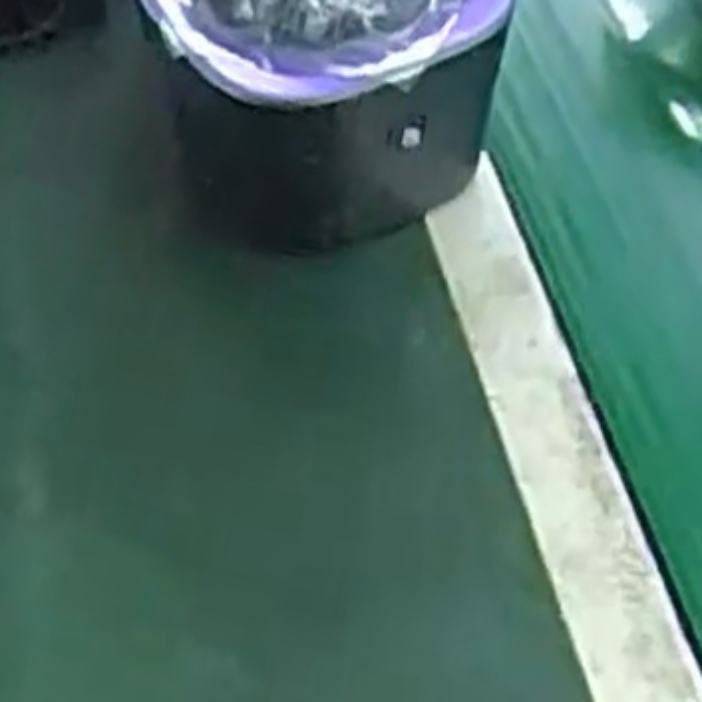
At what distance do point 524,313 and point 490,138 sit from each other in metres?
0.089

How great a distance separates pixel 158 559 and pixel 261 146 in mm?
170

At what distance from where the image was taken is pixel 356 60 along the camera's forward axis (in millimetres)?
556

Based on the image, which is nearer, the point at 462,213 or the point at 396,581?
the point at 396,581

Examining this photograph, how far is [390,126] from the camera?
58.3 centimetres

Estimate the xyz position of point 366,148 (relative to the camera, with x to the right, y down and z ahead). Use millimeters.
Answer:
(6, -81, 586)

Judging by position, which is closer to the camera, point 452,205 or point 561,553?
point 561,553

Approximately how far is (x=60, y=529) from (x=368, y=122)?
0.645 ft

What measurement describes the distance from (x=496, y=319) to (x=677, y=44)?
13.58 inches

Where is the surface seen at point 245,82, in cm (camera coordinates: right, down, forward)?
(-4.1, -10.5, 56.9)

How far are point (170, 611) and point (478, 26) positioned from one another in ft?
0.824

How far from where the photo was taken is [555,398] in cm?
59.2

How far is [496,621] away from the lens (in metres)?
0.528

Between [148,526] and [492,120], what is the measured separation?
0.239 m

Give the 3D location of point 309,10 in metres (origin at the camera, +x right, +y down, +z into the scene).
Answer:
(-0.017, -0.136, 0.578)

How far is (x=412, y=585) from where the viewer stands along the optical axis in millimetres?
542

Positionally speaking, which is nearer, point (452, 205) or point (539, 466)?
point (539, 466)

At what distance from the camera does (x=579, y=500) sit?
0.560 meters

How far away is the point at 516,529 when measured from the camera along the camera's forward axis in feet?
1.824

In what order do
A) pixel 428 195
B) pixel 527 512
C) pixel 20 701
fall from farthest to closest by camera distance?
pixel 428 195
pixel 527 512
pixel 20 701

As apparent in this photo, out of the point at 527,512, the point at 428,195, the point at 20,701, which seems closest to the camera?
the point at 20,701

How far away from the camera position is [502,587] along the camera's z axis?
1.765ft

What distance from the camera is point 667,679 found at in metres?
0.517
